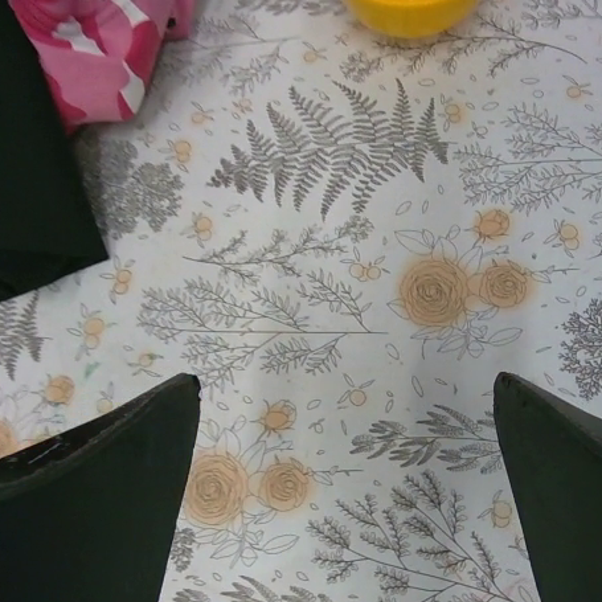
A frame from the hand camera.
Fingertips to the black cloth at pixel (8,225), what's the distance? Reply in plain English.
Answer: It's 27.4 cm.
